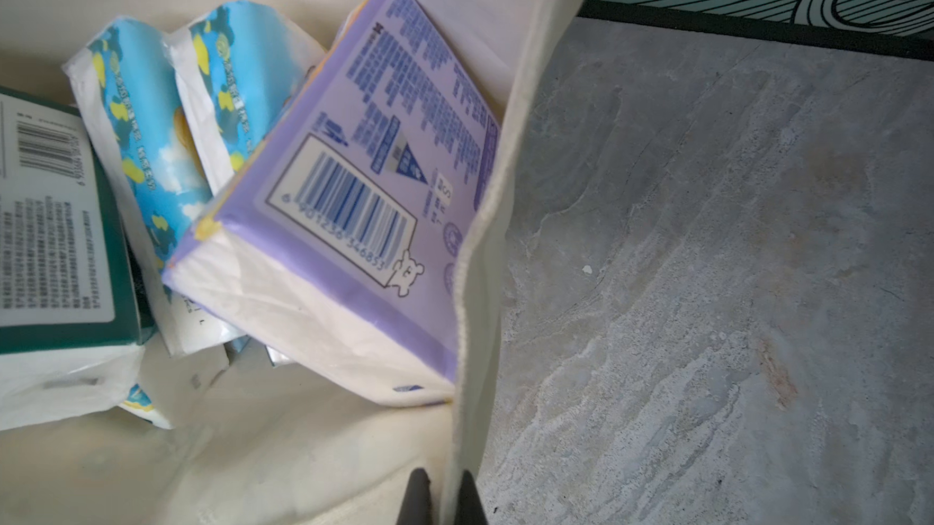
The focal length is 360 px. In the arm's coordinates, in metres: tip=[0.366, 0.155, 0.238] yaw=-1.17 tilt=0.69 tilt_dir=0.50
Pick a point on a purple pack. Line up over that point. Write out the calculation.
Purple pack: pixel (356, 221)
Going straight down, the gripper lands at: (457, 407)
Gap right in the image ≈ -0.024 m
Gap up in the image ≈ 0.069 m
Image right, in the arm's axes = (cos(yaw), sin(yaw)) = (cos(-1.17), sin(-1.17)) = (0.390, -0.921)
Image up, in the arm's axes = (-sin(yaw), cos(yaw)) = (0.921, 0.390)
Move = gap right × image right + gap up × image up = -0.024 × (0.390, -0.921) + 0.069 × (0.921, 0.390) = (0.054, 0.049) m
New position = tip + move = (0.366, 0.155) + (0.054, 0.049) = (0.420, 0.204) m
Distance to move = √(0.054² + 0.049²) = 0.073 m
Lined up before the move (within 0.02 m)? 0.073 ≥ 0.02, so no
